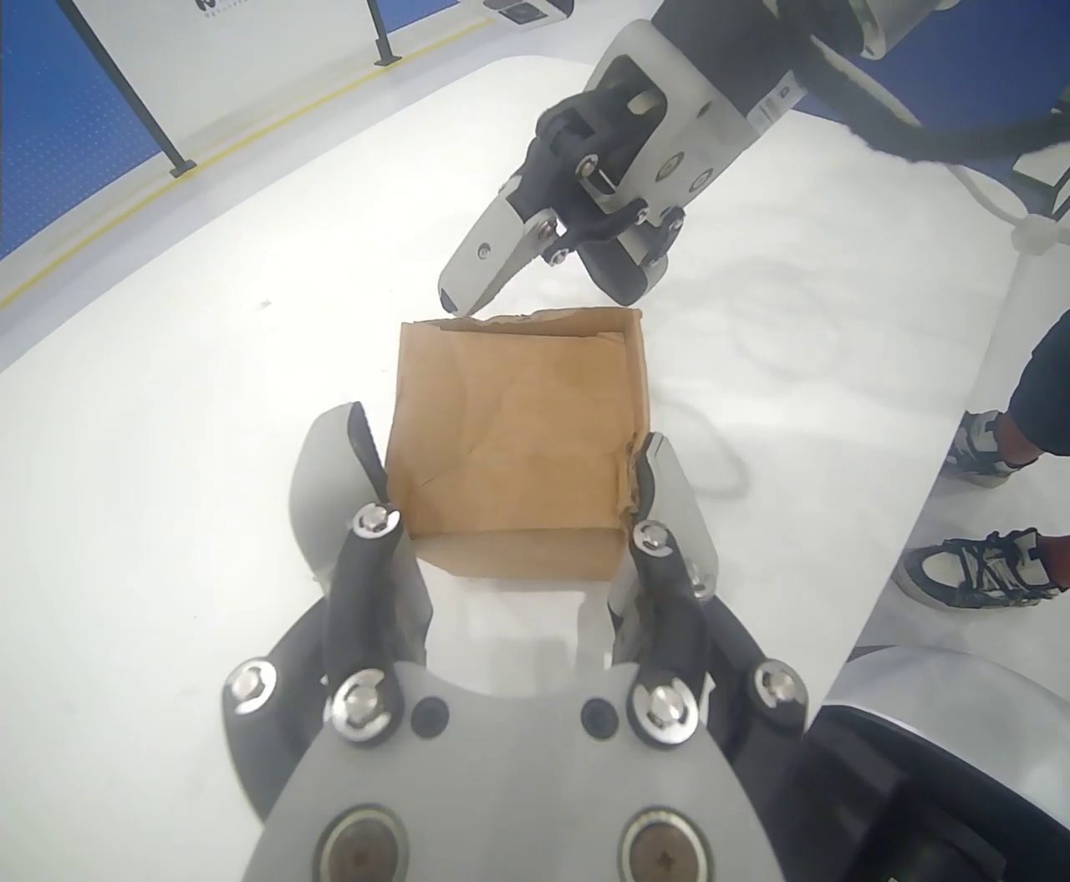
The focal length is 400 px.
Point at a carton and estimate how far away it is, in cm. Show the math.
Position in the image: (519, 394)
Edge pixels: (388, 439), (641, 445)
Size in pixels = √((641 - 388)² + (445 - 439)²) = 253 px
Real size ≈ 8.0 cm
Depth = focal length · real size / size in pixels = 400 · 8.0 / 253 = 12.6 cm
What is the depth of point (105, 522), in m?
0.233
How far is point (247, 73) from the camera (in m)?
2.071
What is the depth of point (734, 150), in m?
0.138
